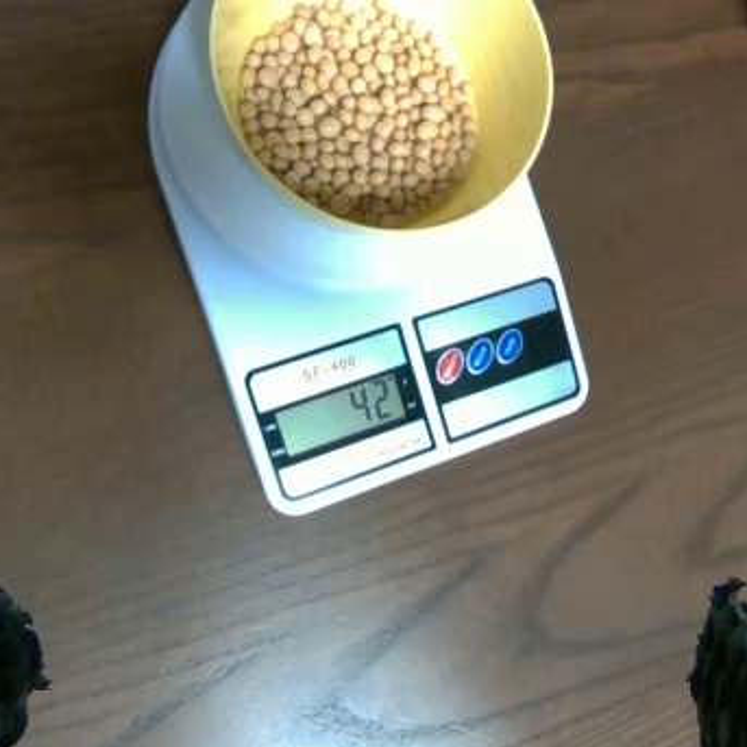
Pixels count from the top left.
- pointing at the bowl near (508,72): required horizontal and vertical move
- 5.2 centimetres to the right; 6.3 centimetres up.
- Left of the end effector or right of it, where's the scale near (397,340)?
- Right.
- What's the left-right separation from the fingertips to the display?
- 0.4 centimetres to the left.
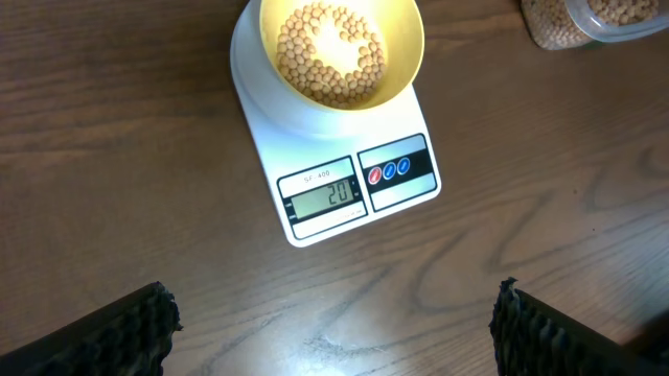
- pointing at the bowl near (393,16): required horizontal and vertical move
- 4.4 centimetres to the right; 7.7 centimetres up.
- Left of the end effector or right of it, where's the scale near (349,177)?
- Right.
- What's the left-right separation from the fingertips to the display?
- 1.9 centimetres to the left.
